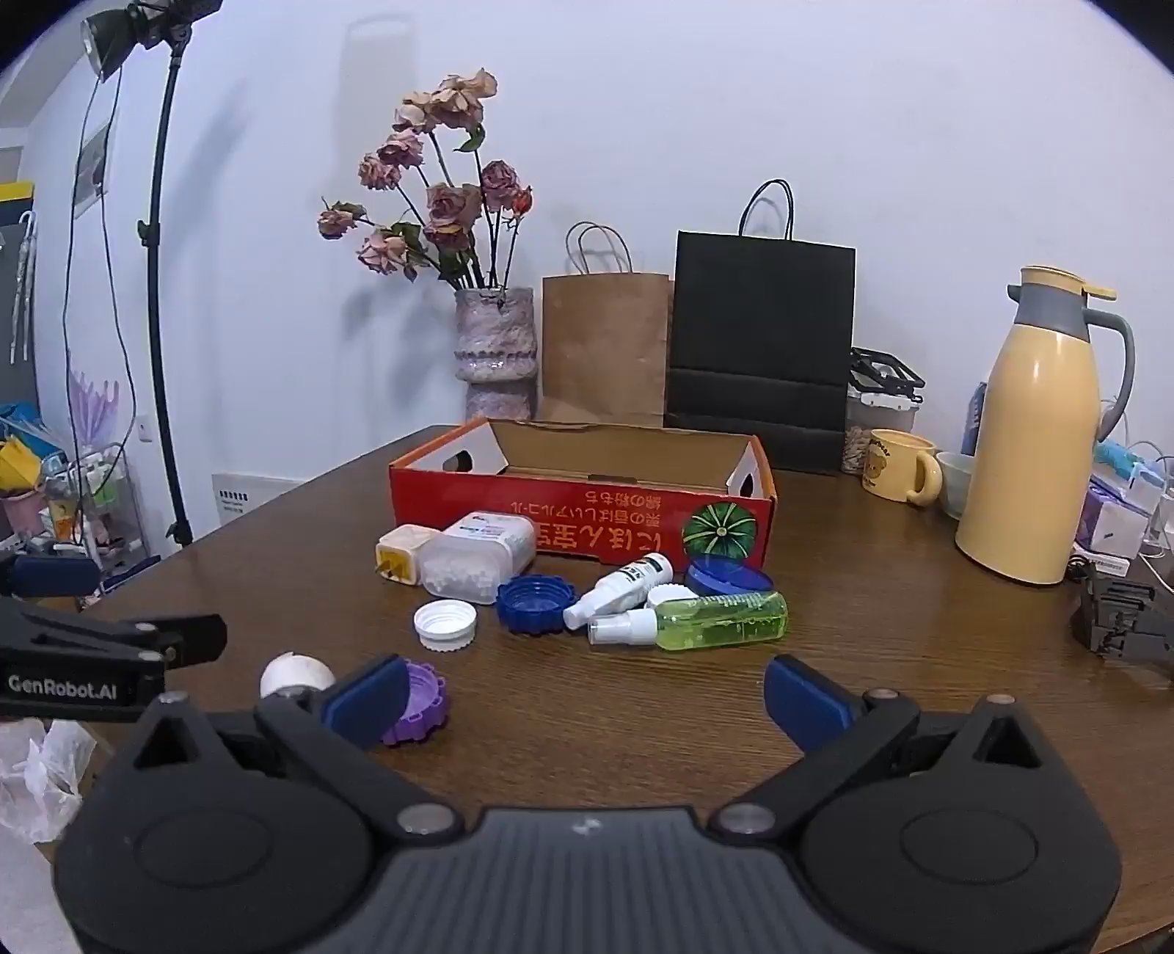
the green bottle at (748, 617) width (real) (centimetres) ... 3.2
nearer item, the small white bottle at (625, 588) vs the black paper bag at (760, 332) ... small white bottle
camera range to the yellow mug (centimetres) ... 62.5
